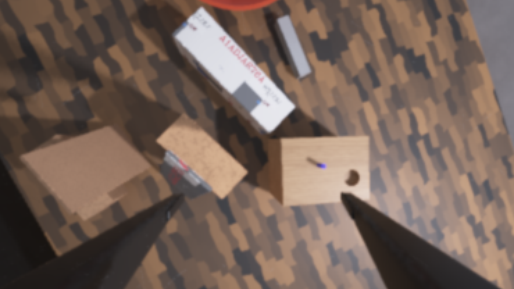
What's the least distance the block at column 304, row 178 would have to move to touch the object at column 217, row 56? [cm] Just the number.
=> 1.0
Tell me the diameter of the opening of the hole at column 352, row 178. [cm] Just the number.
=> 1.7
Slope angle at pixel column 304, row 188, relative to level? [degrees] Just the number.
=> 0
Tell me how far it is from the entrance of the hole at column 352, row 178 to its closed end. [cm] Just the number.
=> 0.9
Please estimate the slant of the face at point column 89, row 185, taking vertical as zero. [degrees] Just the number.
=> 33
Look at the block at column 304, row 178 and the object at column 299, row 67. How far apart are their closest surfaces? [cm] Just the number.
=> 7.3
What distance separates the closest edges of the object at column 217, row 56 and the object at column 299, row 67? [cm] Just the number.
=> 4.1
